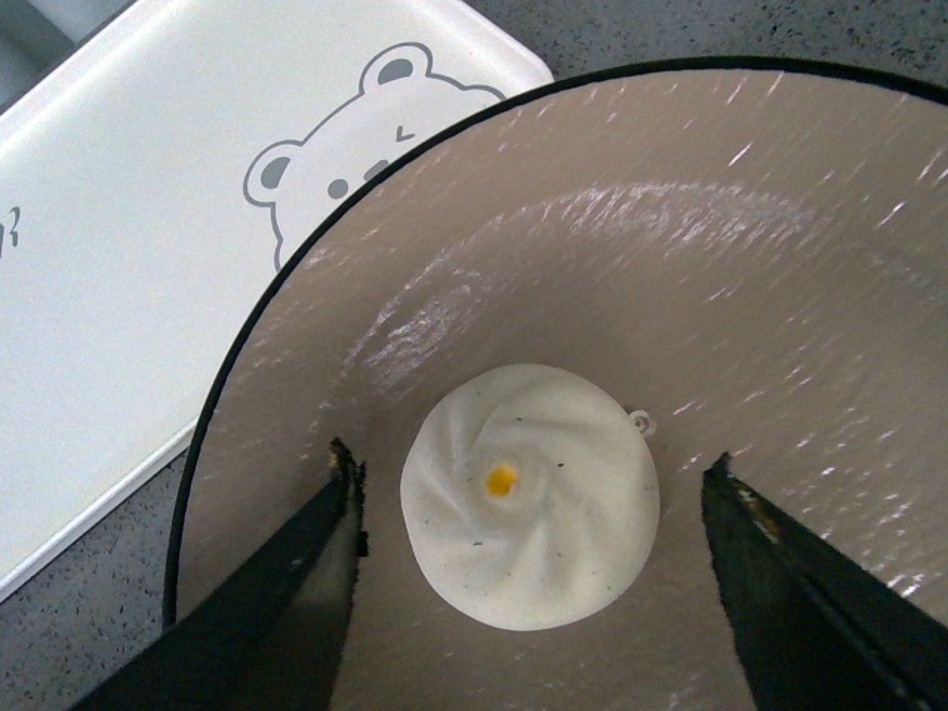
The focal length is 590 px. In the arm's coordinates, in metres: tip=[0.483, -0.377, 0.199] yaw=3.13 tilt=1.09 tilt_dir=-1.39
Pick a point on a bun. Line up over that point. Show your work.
Bun: pixel (531, 498)
Spot straight below the gripper: (548, 518)
Error right in the picture ≈ -0.003 m
Error up in the picture ≈ 0.004 m
Picture right, in the arm's axes = (cos(yaw), sin(yaw)) = (cos(3.13), sin(3.13)) = (-1.000, 0.012)
Picture up, in the arm's axes = (-sin(yaw), cos(yaw)) = (-0.012, -1.000)
Move = error right * picture right + error up * picture up = -0.003 * (-1.000, 0.012) + 0.004 * (-0.012, -1.000) = (0.003, -0.004) m
Goal = tip + move = (0.483, -0.377) + (0.003, -0.004) = (0.486, -0.381) m
Distance to move = sqrt(0.003^2 + (-0.004)^2) = 0.005 m
Already lined up (within 0.02 m)? 0.005 < 0.02, so yes
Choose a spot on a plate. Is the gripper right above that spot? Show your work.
Plate: pixel (741, 267)
Spot straight below the gripper: (548, 518)
Error right in the picture ≈ 0.049 m
Error up in the picture ≈ 0.063 m
Picture right, in the arm's axes = (cos(yaw), sin(yaw)) = (cos(3.13), sin(3.13)) = (-1.000, 0.012)
Picture up, in the arm's axes = (-sin(yaw), cos(yaw)) = (-0.012, -1.000)
Move = error right * picture right + error up * picture up = 0.049 * (-1.000, 0.012) + 0.063 * (-0.012, -1.000) = (-0.050, -0.062) m
Goal = tip + move = (0.483, -0.377) + (-0.050, -0.062) = (0.433, -0.439) m
Distance to move = sqrt((-0.050)^2 + (-0.062)^2) = 0.080 m
Lined up (within 0.02 m)? 0.080 >= 0.02, so no
